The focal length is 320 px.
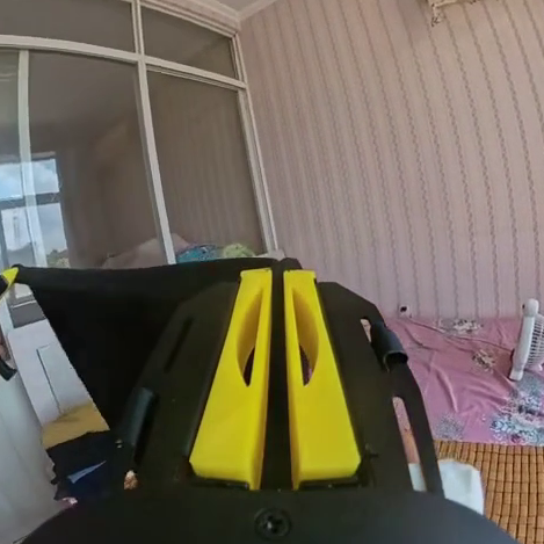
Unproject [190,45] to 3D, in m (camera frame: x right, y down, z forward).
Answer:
(-0.653, -1.800, 2.179)

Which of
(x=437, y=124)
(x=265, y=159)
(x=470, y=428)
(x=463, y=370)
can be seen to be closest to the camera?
(x=470, y=428)

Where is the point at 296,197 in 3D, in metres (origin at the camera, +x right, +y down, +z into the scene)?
(0.196, -0.600, 2.584)

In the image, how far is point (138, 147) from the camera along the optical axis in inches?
79.49

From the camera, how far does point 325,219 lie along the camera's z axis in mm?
2475

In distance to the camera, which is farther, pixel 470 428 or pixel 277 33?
pixel 277 33

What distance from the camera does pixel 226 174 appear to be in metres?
2.69

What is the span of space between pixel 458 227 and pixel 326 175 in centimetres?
102.8

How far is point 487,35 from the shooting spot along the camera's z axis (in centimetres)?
135.5

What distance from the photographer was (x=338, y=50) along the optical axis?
197.8cm

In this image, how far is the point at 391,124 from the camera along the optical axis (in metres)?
1.94

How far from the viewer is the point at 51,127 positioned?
1546 mm

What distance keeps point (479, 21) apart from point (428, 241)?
146.7 cm

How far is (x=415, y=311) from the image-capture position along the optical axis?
2.18 metres

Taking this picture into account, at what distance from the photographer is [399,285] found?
2219mm

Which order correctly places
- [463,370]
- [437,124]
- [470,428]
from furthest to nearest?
[437,124]
[463,370]
[470,428]

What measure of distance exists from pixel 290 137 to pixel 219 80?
2.474ft

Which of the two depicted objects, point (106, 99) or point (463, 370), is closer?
point (463, 370)

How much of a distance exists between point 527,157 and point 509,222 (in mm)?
406

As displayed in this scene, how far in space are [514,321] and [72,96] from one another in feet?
10.04

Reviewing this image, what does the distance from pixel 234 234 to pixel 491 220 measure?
202.0cm

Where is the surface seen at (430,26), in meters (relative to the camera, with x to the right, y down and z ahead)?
(0.998, -1.537, 1.542)

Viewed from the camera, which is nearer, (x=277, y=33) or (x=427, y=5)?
(x=427, y=5)
